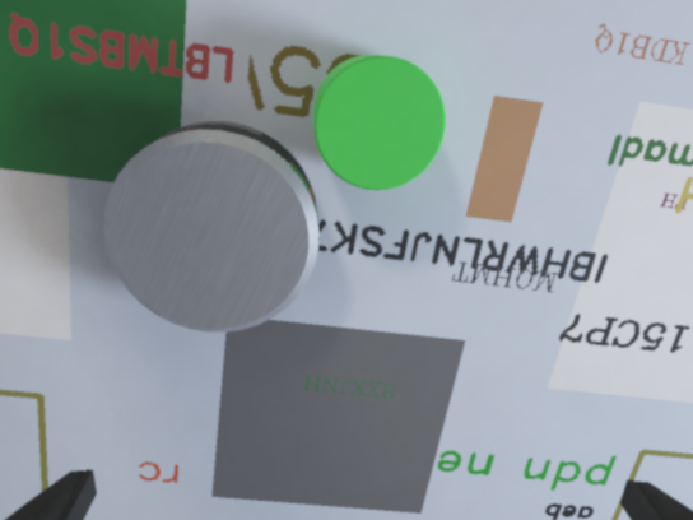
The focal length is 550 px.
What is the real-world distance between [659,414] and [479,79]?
0.678 feet

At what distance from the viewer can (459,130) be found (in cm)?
23.8

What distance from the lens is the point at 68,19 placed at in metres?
0.210

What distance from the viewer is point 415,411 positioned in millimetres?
290

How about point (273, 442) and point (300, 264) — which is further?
point (273, 442)

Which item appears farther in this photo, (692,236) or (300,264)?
(692,236)

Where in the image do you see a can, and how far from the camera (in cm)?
[213, 227], 20.9 cm

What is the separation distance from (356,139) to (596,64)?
0.113 meters

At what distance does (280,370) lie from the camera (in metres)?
0.275

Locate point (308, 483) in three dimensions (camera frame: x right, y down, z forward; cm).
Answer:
(-2.1, 12.3, 30.2)

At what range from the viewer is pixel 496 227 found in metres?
0.256

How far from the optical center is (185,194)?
8.03 inches

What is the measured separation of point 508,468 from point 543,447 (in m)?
0.022

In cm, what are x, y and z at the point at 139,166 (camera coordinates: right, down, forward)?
(-7.7, -3.5, 19.9)

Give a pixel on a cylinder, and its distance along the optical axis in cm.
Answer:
(378,121), 19.9 cm

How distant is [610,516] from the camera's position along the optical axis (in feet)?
1.071

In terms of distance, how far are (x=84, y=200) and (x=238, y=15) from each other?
0.342 ft

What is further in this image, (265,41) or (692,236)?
(692,236)

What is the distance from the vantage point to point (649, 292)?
0.900 ft
